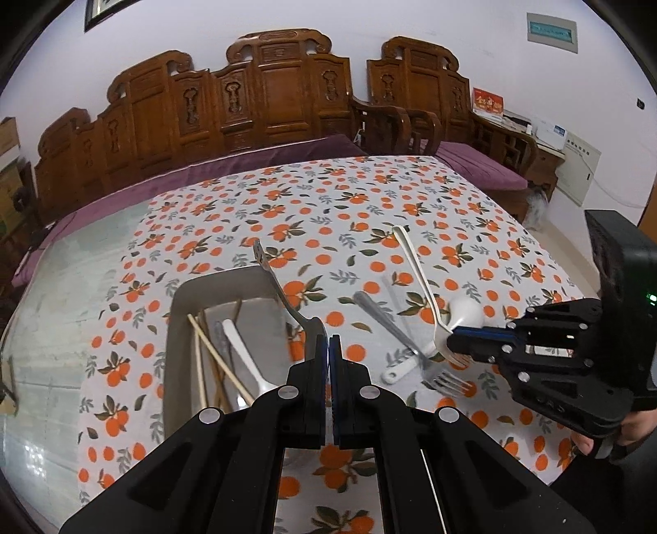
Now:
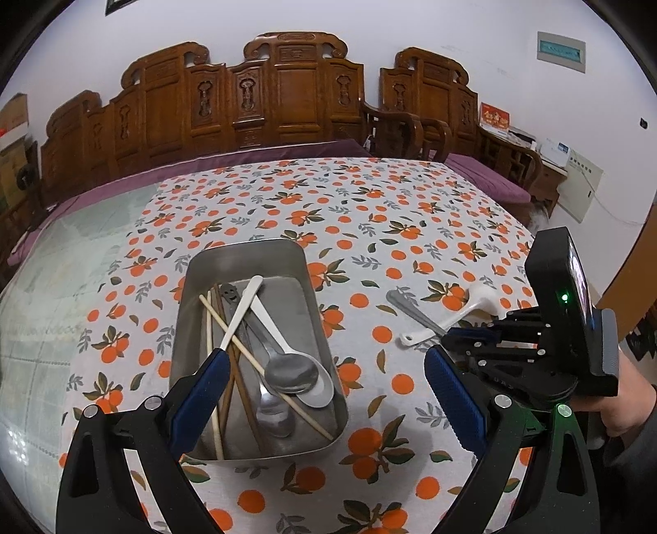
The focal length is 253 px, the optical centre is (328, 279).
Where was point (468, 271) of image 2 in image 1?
[451, 278]
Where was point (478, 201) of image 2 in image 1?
[468, 196]
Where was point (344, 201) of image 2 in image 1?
[326, 210]
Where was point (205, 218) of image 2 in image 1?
[192, 238]
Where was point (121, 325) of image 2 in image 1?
[122, 350]
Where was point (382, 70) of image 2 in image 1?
[368, 62]
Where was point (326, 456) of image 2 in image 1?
[301, 467]
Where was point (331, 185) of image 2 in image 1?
[314, 193]
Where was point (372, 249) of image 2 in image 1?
[351, 263]
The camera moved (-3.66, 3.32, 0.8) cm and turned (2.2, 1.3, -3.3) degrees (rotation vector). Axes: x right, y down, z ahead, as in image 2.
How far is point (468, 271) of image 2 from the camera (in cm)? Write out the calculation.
In image 1: (451, 278)
Lens distortion: too large to triangulate
Estimated depth ≈ 32.6 cm
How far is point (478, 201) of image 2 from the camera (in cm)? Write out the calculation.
In image 1: (468, 196)
Lens distortion: too large to triangulate
Estimated depth ≈ 52.0 cm
